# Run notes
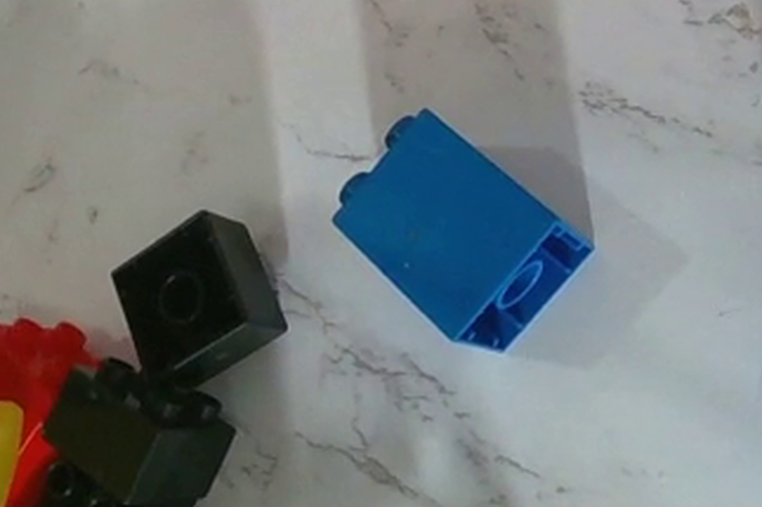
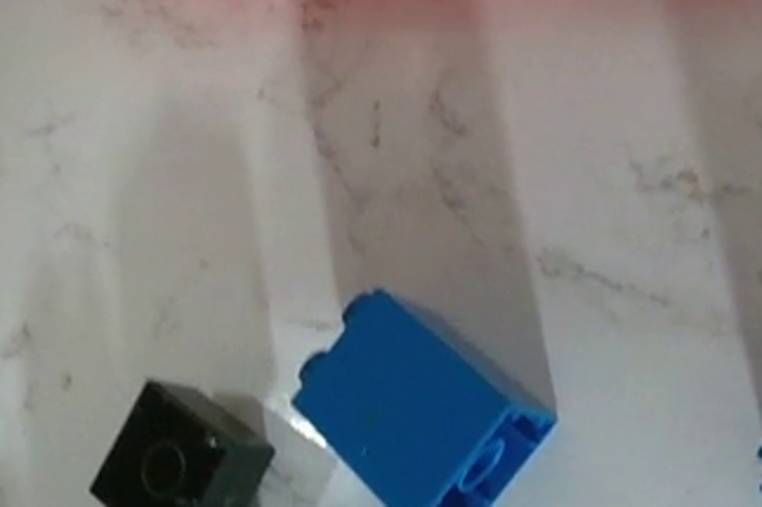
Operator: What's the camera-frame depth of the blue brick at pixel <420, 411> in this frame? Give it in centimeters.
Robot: Around 18.2 cm.
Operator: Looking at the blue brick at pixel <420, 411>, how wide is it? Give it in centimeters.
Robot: Around 3.4 cm across.
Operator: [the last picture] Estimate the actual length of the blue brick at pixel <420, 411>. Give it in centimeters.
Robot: It's 4.9 cm long.
